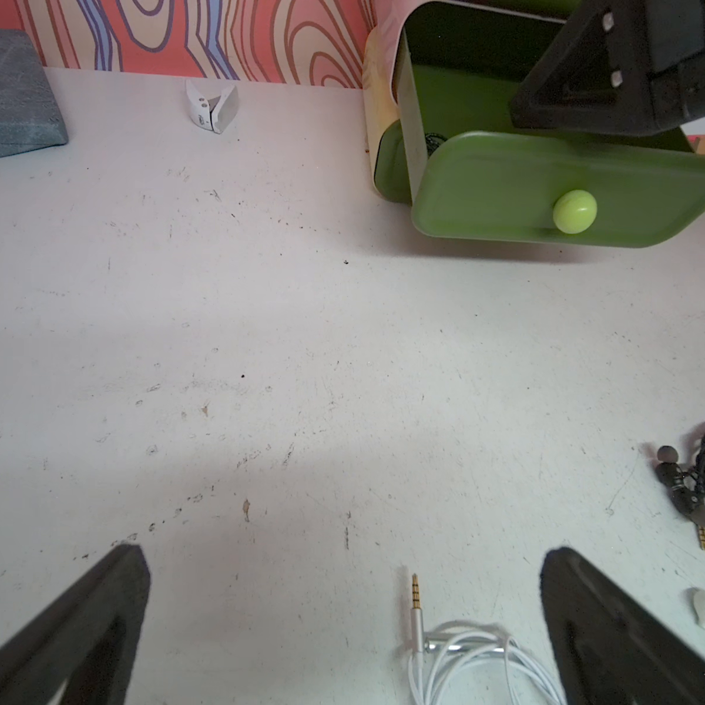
If an editor dragged the two together until they overlapped, respecting occlusion by depth, which of the light-green knob or the white clip would stay fully visible? Answer: the light-green knob
To drag a cursor across this photo from the white clip to the light-green knob, which way would you move the mouse, left or right? Answer: right
Starting at the white clip and applying the offset to the light-green knob twice, on which side of the light-green knob do you land, right or left? Answer: right
Suppose a cable pulls the light-green knob and the white clip toward the lens at the same speed. Does the light-green knob arrive first? Answer: yes
